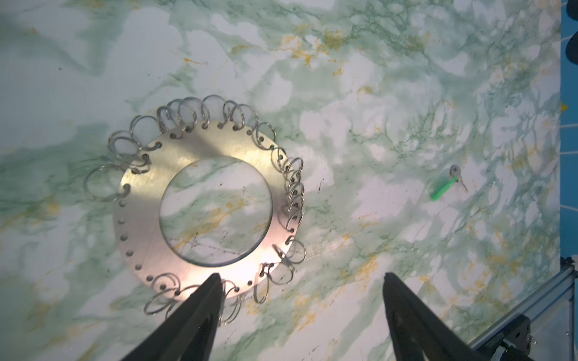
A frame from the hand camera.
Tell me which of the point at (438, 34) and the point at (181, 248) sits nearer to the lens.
point at (181, 248)
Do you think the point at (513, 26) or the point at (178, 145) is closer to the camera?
point at (178, 145)
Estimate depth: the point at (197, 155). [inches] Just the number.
6.3
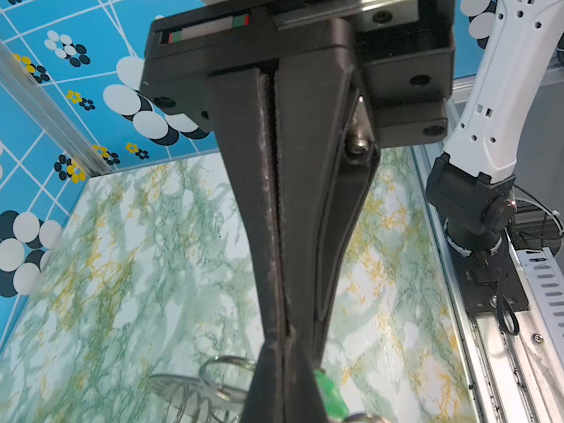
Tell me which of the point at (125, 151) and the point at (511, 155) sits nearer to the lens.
point at (511, 155)
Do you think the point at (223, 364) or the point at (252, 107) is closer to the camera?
point at (252, 107)
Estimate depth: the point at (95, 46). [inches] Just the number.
26.8
